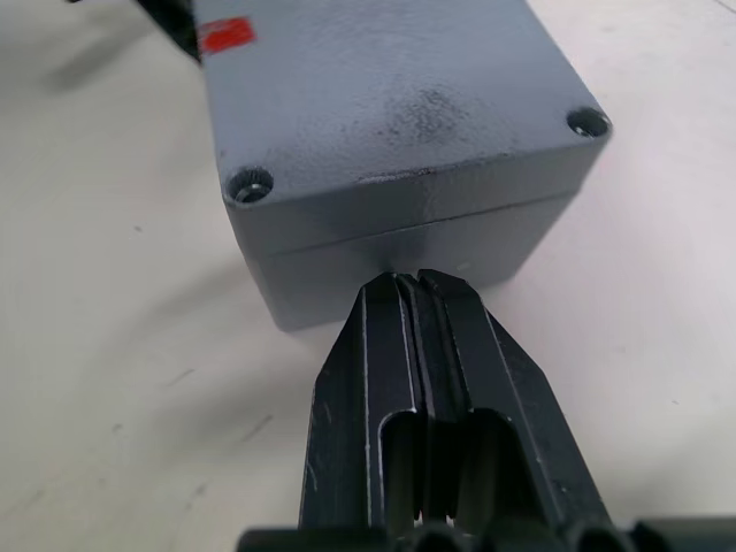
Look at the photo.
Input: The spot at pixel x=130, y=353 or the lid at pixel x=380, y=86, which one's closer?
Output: lid at pixel x=380, y=86
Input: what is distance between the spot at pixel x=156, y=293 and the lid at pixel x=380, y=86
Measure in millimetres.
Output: 76
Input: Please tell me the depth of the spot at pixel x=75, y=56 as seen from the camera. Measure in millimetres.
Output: 151
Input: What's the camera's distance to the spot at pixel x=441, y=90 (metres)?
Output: 0.079
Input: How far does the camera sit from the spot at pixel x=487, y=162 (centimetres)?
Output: 7.3
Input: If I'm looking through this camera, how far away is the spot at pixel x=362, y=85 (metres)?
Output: 0.079
